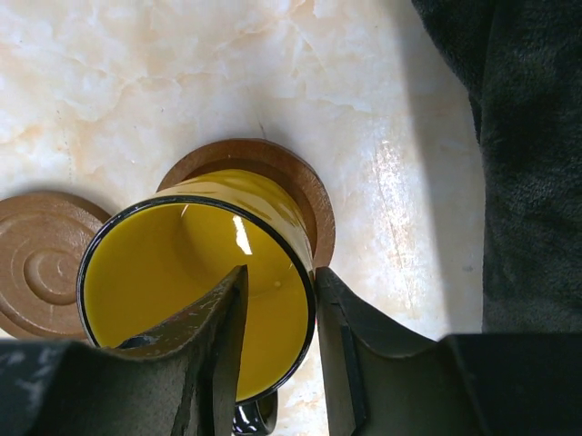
**Question:** If I'm looking through this camera, how far away is the point at 248,260? Tell me briefly.
**Answer:** The point at 248,260 sits about 209 mm away.

**Question:** Camera distance of the point at 54,370? Tell me briefly.
**Answer:** Close to 32 mm.

**Question:** For this image, determine the depth of the point at 23,84. Tell me briefly.
**Answer:** Estimated at 200 mm.

**Question:** What's the z-distance of the point at 286,314 from the camera? Tell me briefly.
**Answer:** Depth: 170 mm.

**Question:** Let me check the distance from the point at 23,84 to the point at 54,370. Tell me briefly.
**Answer:** It's about 231 mm.

